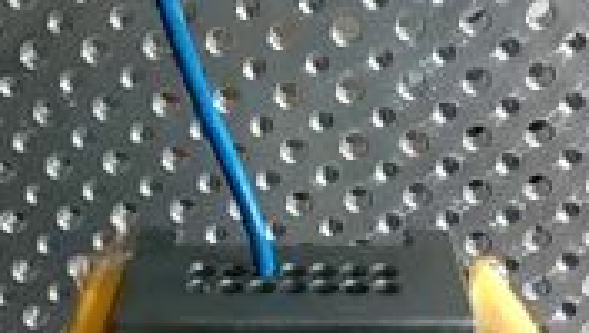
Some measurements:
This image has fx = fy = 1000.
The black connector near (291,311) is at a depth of 11.5 cm.
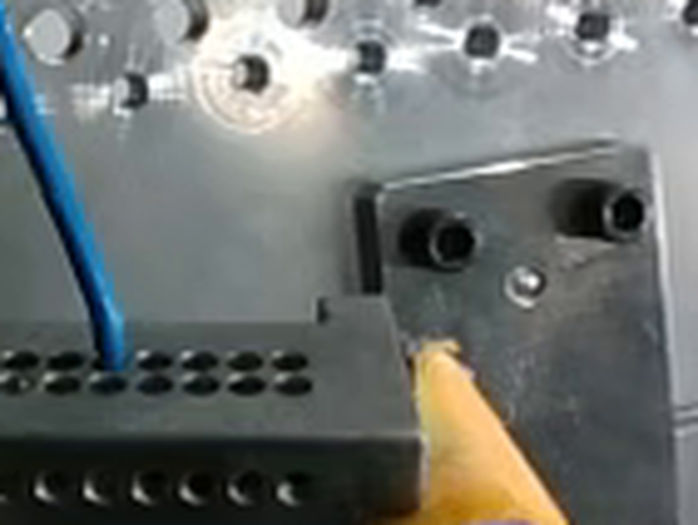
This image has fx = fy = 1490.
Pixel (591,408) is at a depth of 26.1 cm.
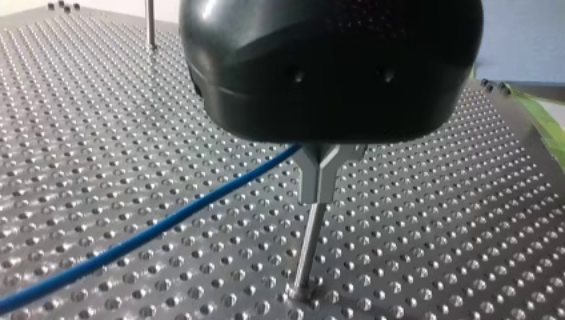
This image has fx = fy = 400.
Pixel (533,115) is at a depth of 59.3 cm.
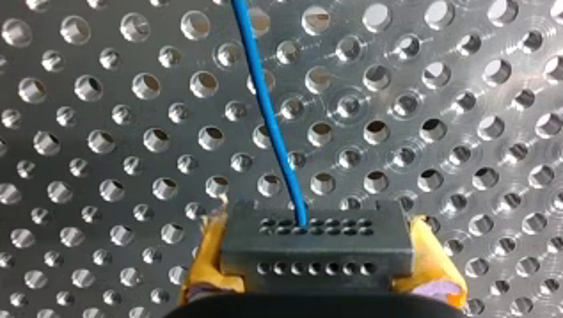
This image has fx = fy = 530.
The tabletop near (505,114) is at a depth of 18.5 cm.
